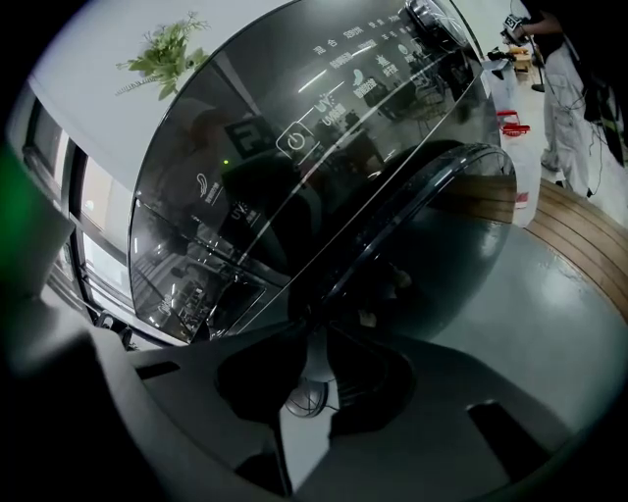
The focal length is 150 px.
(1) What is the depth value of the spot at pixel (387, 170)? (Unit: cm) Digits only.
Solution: 8.7
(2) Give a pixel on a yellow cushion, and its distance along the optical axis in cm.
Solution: Not visible.
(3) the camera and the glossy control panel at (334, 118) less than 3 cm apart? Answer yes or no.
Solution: No.
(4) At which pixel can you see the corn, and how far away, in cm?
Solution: Not in the image.
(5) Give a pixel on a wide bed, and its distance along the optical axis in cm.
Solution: Not in this picture.
